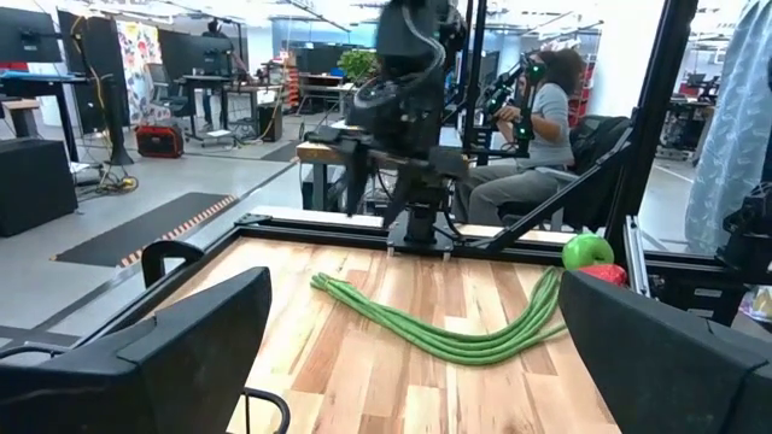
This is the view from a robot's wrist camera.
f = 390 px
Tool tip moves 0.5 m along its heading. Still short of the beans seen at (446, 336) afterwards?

no

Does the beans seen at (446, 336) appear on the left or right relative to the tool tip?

right

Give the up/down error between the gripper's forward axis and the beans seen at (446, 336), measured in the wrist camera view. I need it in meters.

down 0.259 m

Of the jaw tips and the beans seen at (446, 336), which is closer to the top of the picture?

the jaw tips

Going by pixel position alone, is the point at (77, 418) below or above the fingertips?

below

